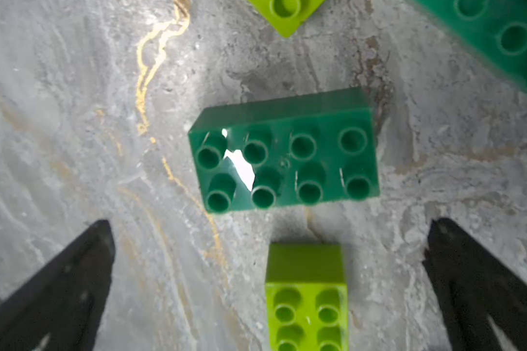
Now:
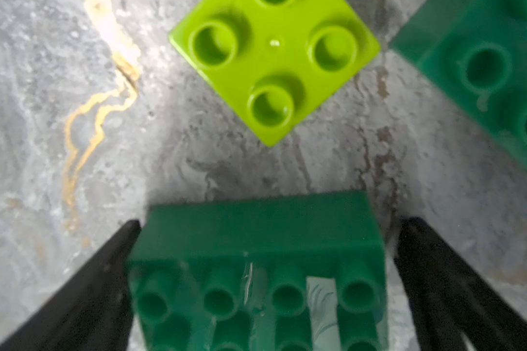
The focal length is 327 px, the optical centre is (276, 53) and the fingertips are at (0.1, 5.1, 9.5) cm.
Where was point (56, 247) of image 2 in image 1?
[131, 146]
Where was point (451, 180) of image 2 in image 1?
[426, 76]
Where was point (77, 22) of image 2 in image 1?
out of view
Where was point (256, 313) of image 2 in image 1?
[281, 168]
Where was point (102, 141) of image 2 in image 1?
[164, 59]
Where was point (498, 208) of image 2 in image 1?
[464, 97]
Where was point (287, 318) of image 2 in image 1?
[303, 163]
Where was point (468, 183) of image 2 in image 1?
[439, 77]
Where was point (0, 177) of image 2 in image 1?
[91, 92]
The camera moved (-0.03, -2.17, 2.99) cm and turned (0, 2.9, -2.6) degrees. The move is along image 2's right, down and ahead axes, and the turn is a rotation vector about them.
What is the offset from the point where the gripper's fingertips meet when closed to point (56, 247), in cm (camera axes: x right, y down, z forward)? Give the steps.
In image 1: (131, 146)
Lens distortion: small
Without the rotation = (131, 146) rotated by (0, -2.9, 2.6) degrees = (107, 141)
Shift in y = 141 − 247 = -106 px
Pixels from centre = 141 − 53 = 88 px
Depth = (focal length × move down − pixels from centre × move ahead) ÷ shift = (327 × (-2.17) − 88 × 2.99) ÷ (-106) = (-709.59 − 263.12) ÷ (-106) = -972.71 ÷ (-106) = 9.2 cm
Right of the camera ≈ -6.2 cm
Down from the camera ≈ 5.1 cm
Offset = (right, down, depth) − fingertips = (-6.2, 5.1, 9.2) − (0.1, 5.1, 9.5) = (-6.3, 0.0, -0.3) cm
Would the fingertips close on that exact spot? no
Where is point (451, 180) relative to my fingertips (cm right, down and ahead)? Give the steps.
In image 1: (426, 76)
Lens distortion: small
Without the rotation = (426, 76) rotated by (0, -2.9, 2.6) degrees = (405, 82)
Shift in y = 82 − 180 = -98 px
Pixels from centre = 82 − 53 = 29 px
Depth = (focal length × move down − pixels from centre × move ahead) ÷ shift = (327 × (-2.17) − 29 × 2.99) ÷ (-98) = (-709.59 − 86.71) ÷ (-98) = -796.3 ÷ (-98) = 8.1 cm
Right of the camera ≈ 4.4 cm
Down from the camera ≈ 3.0 cm
Offset = (right, down, depth) − fingertips = (4.4, 3.0, 8.1) − (0.1, 5.1, 9.5) = (4.3, -2.1, -1.4) cm
Would the fingertips close on that exact spot? no
